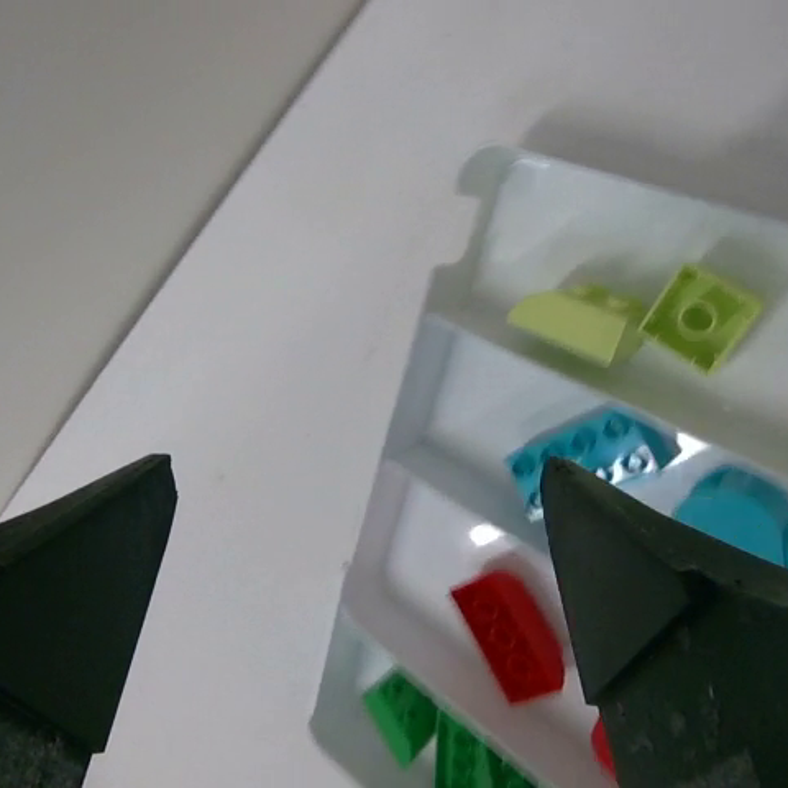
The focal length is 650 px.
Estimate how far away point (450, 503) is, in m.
0.322
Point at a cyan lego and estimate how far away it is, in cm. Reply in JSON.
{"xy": [736, 508], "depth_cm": 22.2}
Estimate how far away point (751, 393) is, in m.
0.237
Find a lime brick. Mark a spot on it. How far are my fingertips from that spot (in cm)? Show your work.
Where the fingertips would meet: pixel (355, 472), depth ≈ 14.9 cm
Lime brick: pixel (703, 312), depth ≈ 22.6 cm
Forward = object depth - fingertip depth = 22.6 - 14.9 = 7.7 cm
Right of the fingertips ≈ 12.0 cm
Down from the fingertips ≈ -4.6 cm
Distance = √(forward² + right² + down²) = √(7.7² + 12.0² + (-4.6)²) = 15.0 cm
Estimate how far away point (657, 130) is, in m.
0.240
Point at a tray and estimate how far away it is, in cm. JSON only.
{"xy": [485, 386], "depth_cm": 30.7}
